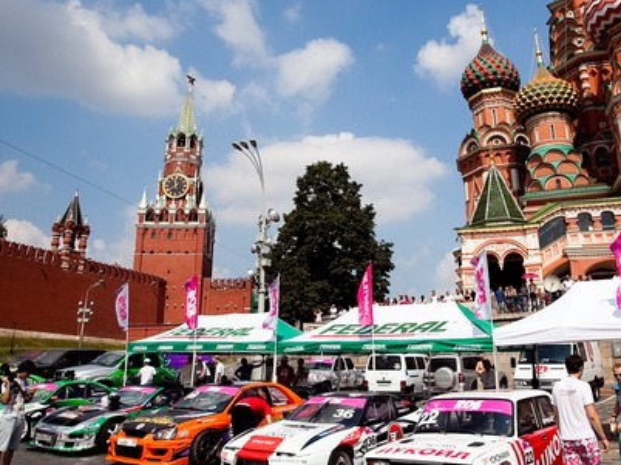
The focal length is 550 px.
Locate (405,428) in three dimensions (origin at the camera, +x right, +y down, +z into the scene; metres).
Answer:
(1.69, 3.42, 9.69)

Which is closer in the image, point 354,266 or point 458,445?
point 458,445

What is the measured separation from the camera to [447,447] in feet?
21.6

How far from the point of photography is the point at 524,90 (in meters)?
39.1

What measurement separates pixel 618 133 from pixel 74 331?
46.9 metres

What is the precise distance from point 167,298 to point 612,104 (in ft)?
192

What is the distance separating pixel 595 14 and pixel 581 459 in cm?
3876

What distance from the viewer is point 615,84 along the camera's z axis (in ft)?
111

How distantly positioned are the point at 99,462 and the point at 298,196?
30.1m

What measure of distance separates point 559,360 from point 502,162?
2522 cm

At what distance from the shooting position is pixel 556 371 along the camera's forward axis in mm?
18396

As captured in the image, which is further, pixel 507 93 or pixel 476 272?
pixel 507 93

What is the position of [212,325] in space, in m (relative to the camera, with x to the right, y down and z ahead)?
(-3.46, 3.33, 20.85)

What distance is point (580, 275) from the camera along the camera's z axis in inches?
1211

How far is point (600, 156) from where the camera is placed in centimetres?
3840

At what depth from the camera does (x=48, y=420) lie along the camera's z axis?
12.2 m

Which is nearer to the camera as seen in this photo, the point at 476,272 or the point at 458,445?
the point at 458,445

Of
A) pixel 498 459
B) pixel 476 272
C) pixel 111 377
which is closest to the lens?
pixel 498 459

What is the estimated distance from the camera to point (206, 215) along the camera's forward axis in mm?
81570

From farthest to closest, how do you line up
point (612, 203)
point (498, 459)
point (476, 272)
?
point (612, 203) > point (476, 272) > point (498, 459)

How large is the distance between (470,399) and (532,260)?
91.9ft

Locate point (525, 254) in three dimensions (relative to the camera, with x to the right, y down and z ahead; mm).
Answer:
(13508, 1364, 33118)

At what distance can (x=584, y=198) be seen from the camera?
33.7 meters
